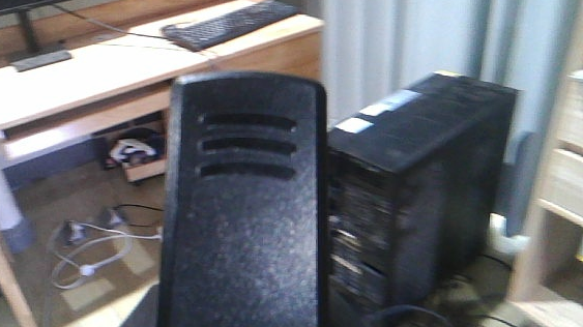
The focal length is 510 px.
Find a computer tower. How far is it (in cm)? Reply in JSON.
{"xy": [428, 192], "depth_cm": 123.6}
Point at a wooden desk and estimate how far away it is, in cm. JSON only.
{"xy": [77, 88], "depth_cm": 128.8}
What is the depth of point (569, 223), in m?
1.275
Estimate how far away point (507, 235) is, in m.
1.668
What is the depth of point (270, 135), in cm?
11.1
